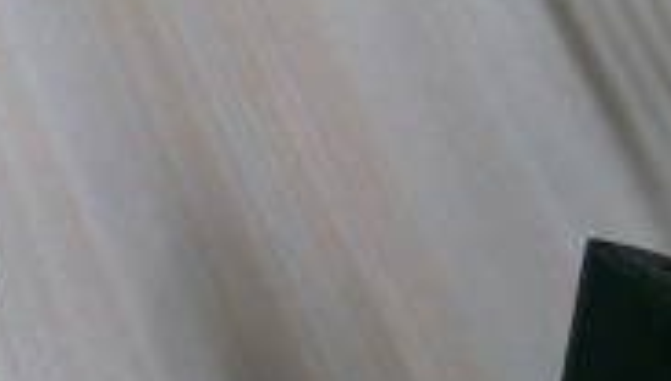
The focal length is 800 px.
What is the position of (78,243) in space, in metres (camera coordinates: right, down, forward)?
(-0.050, 0.010, 0.150)

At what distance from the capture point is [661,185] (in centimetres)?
16.0

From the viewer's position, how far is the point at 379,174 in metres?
0.156

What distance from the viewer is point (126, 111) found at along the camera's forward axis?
0.506 ft

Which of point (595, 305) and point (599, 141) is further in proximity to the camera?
point (599, 141)

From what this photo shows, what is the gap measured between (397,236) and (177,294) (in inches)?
1.70

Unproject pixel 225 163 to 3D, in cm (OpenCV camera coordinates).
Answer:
(-2.2, -0.5, 15.4)

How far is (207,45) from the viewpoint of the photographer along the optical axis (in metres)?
0.158

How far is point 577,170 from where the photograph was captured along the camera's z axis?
6.28 inches

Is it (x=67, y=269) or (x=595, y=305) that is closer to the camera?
(x=595, y=305)

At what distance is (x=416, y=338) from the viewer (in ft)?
0.500

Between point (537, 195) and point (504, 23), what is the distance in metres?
0.034

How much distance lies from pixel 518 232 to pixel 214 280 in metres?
0.058

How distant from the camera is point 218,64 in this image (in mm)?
157

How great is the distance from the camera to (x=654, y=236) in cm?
15.9

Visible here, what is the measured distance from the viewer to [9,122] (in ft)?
0.499

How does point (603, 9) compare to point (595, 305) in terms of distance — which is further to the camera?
point (603, 9)

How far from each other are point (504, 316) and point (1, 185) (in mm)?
100

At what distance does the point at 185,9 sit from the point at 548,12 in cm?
7.0

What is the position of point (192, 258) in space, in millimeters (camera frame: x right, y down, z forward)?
(-28, 13, 151)

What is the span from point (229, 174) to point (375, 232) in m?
0.030
